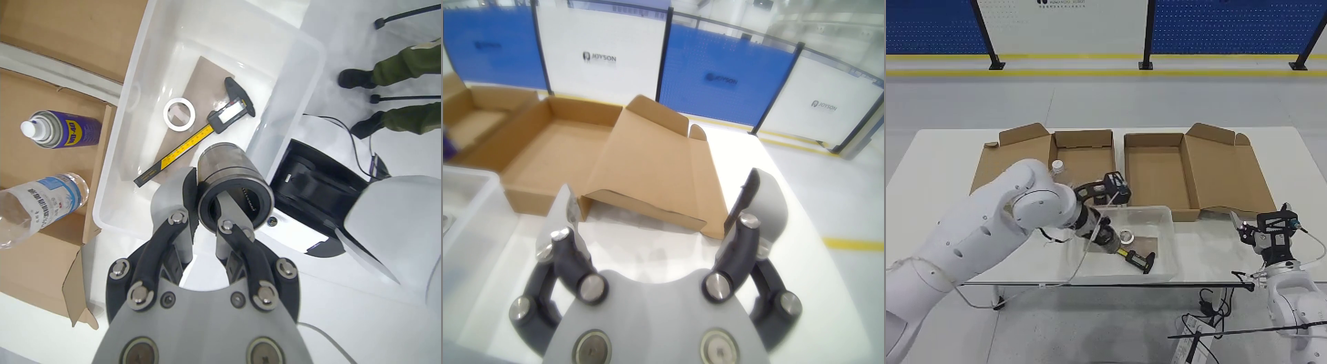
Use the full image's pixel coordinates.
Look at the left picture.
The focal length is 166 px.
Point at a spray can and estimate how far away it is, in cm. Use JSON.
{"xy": [58, 128], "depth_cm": 17.3}
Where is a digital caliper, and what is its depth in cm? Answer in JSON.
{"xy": [206, 127], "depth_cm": 26.6}
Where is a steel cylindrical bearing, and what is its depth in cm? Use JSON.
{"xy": [231, 180], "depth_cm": 11.1}
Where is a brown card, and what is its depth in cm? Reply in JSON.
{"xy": [203, 79], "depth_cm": 25.6}
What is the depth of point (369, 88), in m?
0.954
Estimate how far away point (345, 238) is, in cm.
42.0
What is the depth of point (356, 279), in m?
1.299
